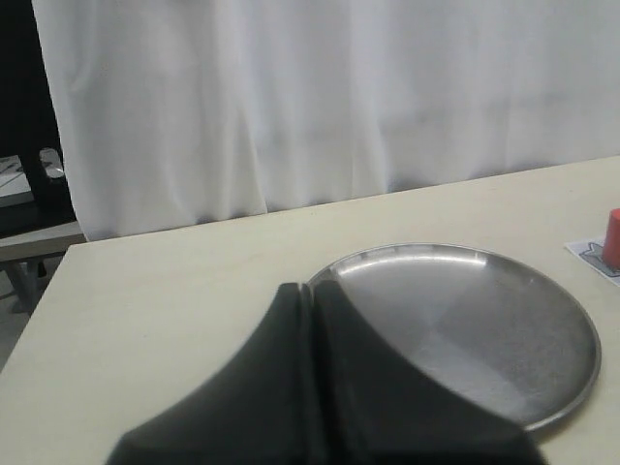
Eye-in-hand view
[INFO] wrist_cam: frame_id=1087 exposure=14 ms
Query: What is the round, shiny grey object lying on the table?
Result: A metal tray
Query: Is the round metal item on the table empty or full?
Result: It looks empty
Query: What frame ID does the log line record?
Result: The log line records frame ID 1087.
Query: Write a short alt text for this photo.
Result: A round metal tray sits on a pale table in front of a white curtain, with a dark gripper in the foreground.
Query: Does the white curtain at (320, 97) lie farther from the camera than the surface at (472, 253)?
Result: Yes
